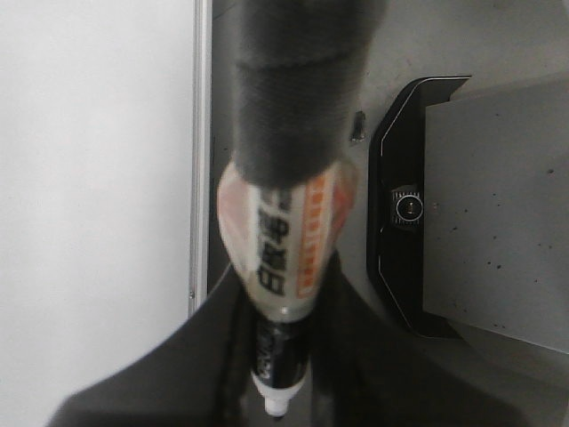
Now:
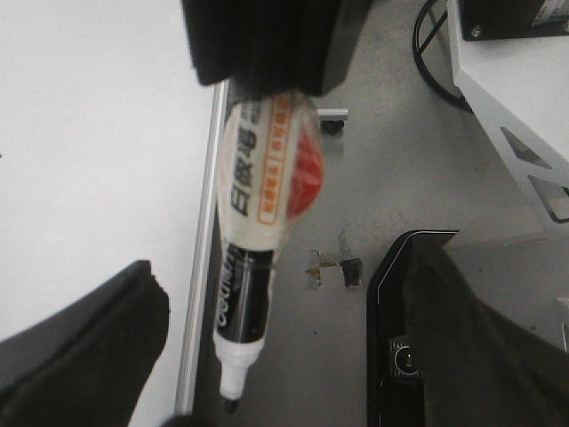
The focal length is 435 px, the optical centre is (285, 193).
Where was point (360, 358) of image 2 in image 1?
[361, 208]
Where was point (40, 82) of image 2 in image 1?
out of view
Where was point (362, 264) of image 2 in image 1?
[365, 117]
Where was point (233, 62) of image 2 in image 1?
moved
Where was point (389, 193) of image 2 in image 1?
[398, 37]
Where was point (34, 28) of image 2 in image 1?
out of view
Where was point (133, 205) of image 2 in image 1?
[114, 49]
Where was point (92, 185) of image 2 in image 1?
[59, 24]
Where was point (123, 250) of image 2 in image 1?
[110, 104]
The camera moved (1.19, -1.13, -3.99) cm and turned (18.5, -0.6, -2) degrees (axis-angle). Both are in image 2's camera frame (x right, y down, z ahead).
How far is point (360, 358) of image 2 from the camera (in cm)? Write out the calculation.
In image 1: (361, 208)
Lens distortion: small
Without the rotation = (361, 208) rotated by (-18.5, 0.6, 2) degrees = (368, 359)
Disparity in x = 368 - 360 = 8 px, too small to triangulate
Depth by eye ≈ 99.4 cm
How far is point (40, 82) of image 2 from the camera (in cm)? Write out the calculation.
In image 1: out of view, so can't triangulate
Depth by eye ≈ 31.8 cm
